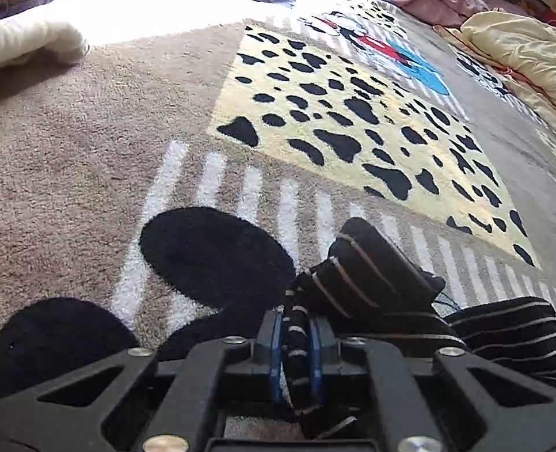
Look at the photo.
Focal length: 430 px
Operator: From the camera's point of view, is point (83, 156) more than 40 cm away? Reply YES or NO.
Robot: NO.
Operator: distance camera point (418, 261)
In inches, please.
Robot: ~10.3 in.
